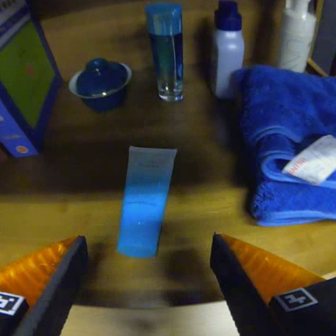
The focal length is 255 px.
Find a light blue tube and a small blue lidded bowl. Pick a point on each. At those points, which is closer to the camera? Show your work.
Light blue tube: pixel (145, 202), depth ≈ 22.0 cm
Small blue lidded bowl: pixel (101, 83), depth ≈ 27.6 cm
Compare the depths: 22.0 < 27.6
Closer: light blue tube
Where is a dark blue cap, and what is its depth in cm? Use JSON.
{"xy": [228, 16], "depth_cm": 22.0}
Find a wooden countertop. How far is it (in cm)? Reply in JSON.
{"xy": [11, 218], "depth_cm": 22.2}
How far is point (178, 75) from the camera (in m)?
0.286
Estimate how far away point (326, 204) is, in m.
0.149
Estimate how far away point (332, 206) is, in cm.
14.8
